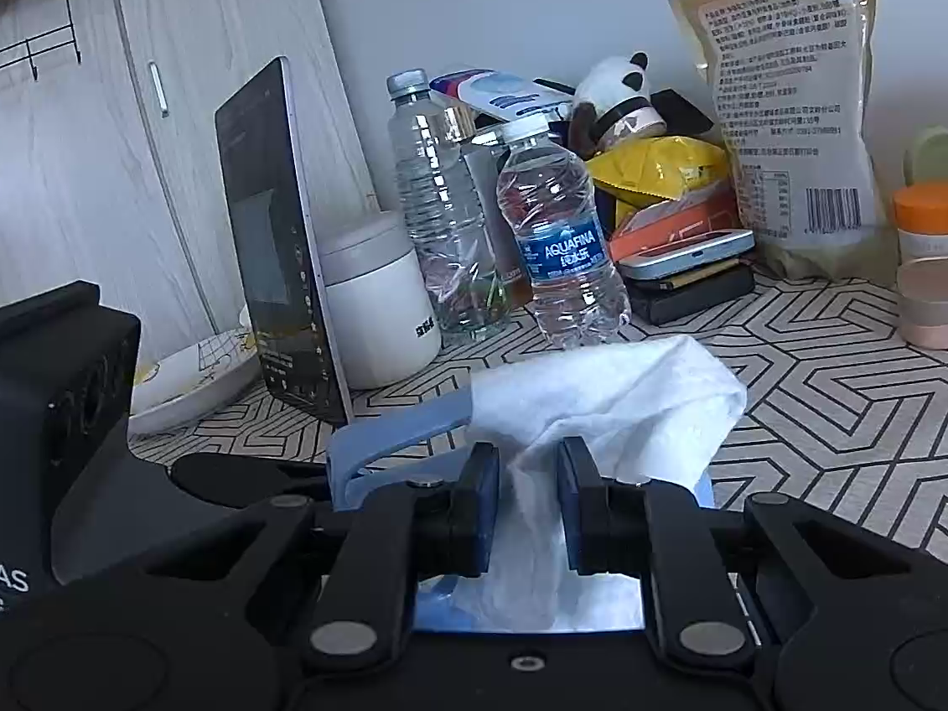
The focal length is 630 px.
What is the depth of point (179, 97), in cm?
85.8
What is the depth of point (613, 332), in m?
0.42
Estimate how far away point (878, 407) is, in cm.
25.8
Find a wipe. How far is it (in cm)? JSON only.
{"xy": [623, 406], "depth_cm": 14.2}
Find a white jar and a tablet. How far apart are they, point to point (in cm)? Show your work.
White jar: at (378, 313), depth ≈ 43.2 cm
Tablet: at (277, 238), depth ≈ 40.2 cm
Difference across the image ≈ 8.3 cm
Depth difference = 43.2 − 40.2 = 3.0 cm
Straight-line distance = √(difference across the image² + depth difference²) = √(8.3² + 3.0²) = 8.8 cm
